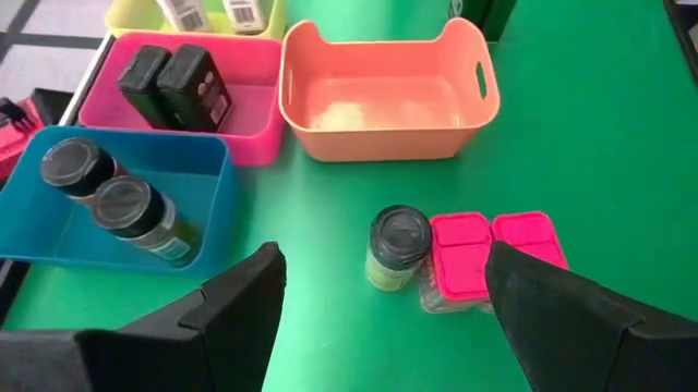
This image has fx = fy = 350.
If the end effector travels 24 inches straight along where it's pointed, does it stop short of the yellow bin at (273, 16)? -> no
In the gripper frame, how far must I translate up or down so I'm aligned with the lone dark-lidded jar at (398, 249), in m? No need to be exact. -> Go 0.06 metres down.
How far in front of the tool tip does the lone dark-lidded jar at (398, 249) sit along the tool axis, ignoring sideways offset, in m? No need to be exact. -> 0.12 metres or so.
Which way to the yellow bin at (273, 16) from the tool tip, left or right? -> Left, as far as I can tell.
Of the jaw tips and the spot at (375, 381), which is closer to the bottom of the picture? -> The spot at (375, 381) is closer to the bottom edge than the jaw tips.
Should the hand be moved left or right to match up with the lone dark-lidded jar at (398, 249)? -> The lone dark-lidded jar at (398, 249)? right.
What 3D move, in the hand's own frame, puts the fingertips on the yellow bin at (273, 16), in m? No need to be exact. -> You'd move 0.10 metres left, 0.11 metres up and 0.35 metres forward.
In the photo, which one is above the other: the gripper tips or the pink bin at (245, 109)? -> The pink bin at (245, 109) appears above the gripper tips in the photo.
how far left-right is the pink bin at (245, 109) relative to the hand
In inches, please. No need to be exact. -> About 5 inches left, I think.
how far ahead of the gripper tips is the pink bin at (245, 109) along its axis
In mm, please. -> I'd say 339 millimetres.
